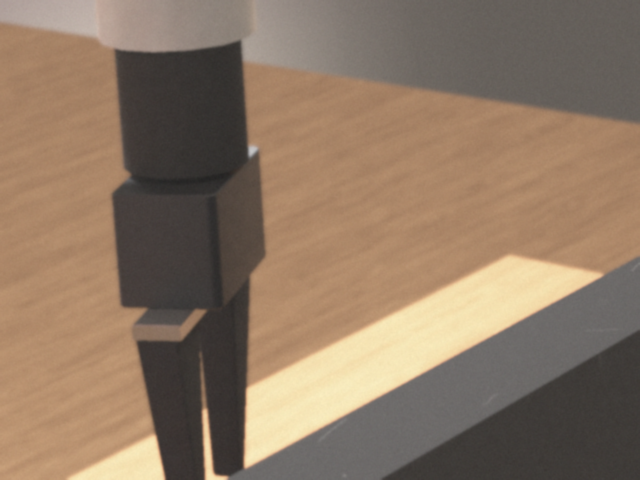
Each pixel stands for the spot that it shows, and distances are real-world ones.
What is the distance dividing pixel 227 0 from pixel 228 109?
1.59 inches

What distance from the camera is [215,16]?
3.113ft

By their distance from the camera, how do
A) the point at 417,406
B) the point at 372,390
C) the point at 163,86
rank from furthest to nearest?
the point at 372,390 > the point at 163,86 > the point at 417,406

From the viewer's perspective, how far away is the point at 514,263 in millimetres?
2315

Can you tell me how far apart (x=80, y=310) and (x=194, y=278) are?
388.3 centimetres

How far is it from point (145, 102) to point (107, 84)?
5327 mm

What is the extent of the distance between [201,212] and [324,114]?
16.425 feet

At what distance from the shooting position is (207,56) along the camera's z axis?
3.138 feet

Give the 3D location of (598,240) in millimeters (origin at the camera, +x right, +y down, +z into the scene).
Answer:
(515, 1, 5078)

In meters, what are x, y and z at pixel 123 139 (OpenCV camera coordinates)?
(-0.070, -0.036, 0.977)

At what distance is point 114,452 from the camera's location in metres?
4.21

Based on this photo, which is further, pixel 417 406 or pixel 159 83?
pixel 159 83

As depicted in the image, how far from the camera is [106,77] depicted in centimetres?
632.2

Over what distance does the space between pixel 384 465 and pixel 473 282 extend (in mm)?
1860

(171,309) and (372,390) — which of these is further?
(372,390)

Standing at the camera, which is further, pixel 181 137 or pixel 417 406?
pixel 181 137

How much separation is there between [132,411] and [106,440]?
0.12 meters

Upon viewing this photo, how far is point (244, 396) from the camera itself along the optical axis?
41.19 inches

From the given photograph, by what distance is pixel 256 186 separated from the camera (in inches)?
39.72

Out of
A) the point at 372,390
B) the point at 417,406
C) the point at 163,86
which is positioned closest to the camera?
the point at 417,406

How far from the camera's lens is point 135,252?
3.171ft

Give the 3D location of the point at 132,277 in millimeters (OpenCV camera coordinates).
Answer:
(-66, 13, 969)

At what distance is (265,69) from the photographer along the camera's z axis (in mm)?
6333
